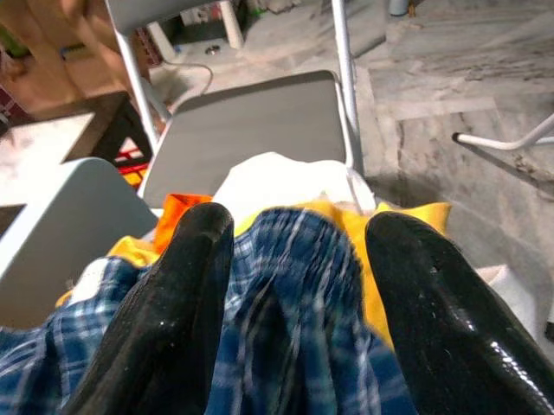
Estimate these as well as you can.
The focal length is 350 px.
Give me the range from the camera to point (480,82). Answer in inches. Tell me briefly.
45.6 in.
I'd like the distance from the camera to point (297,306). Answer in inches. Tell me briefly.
The depth is 5.3 in.
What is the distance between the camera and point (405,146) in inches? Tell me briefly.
The camera is 42.3 in from point (405,146).
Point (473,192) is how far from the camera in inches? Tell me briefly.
Close to 36.7 in.
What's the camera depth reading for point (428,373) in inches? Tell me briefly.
Its depth is about 2.7 in.
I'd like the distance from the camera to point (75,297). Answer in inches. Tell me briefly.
8.0 in from the camera.
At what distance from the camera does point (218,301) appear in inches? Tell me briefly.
About 3.0 in from the camera.
